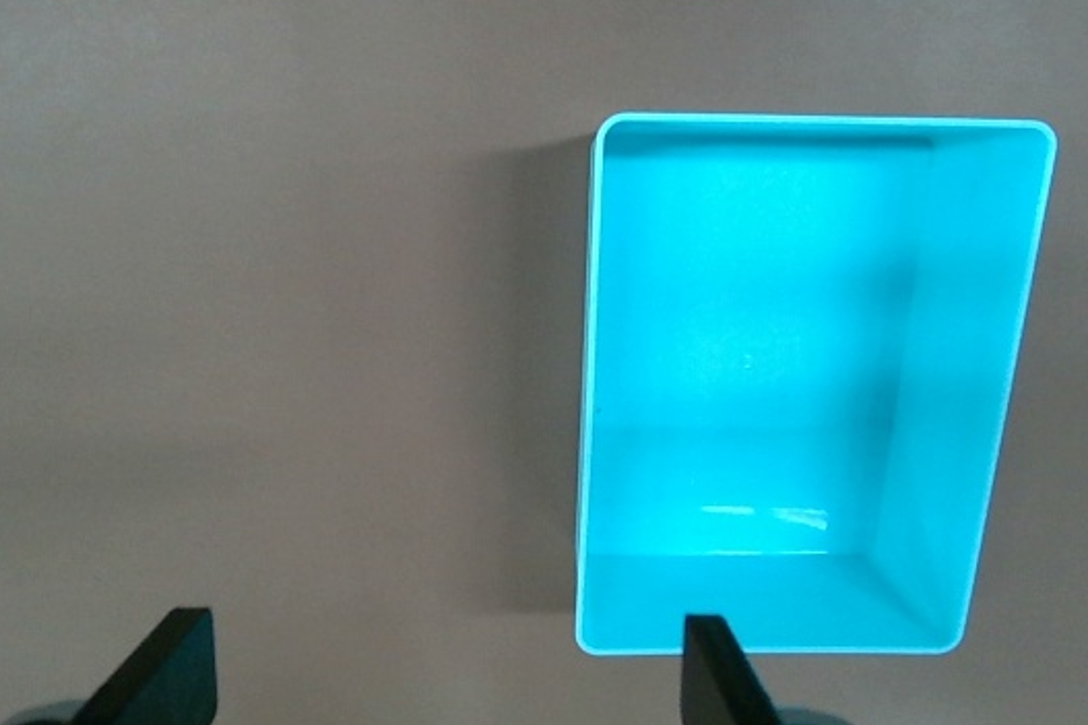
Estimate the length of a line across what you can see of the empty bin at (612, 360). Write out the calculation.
Actual span ≈ 33.9 cm
Edges: (806, 654), (823, 119)
Span in pixels = √((823 - 806)² + (654 - 119)²) = 535 px
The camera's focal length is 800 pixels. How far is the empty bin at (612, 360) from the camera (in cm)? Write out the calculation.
Depth = focal length × actual span / span in pixels = 800 × 33.9 / 535 = 50.7 cm
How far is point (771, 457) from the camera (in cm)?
56.2
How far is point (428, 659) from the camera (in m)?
0.603
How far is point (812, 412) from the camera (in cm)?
55.3
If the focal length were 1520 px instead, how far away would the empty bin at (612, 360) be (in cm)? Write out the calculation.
Depth = focal length × actual span / span in pixels = 1520 × 33.9 / 535 = 96.3 cm
